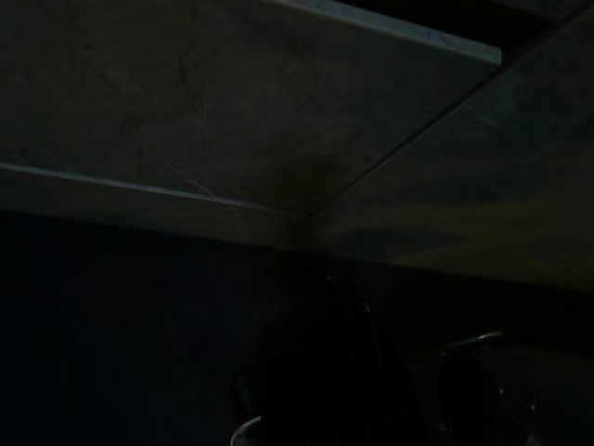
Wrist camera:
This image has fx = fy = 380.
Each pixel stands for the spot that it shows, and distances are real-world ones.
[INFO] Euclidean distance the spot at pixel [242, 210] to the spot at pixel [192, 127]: 20.9 cm.
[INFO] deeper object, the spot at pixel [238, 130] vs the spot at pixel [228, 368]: The spot at pixel [228, 368].
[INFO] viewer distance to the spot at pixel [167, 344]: 60.8 cm.
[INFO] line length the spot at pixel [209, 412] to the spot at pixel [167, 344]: 13.1 cm.
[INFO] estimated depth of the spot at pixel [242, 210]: 42.4 cm.
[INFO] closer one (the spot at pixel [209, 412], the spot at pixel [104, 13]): The spot at pixel [104, 13].
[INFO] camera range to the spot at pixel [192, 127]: 21.9 cm.
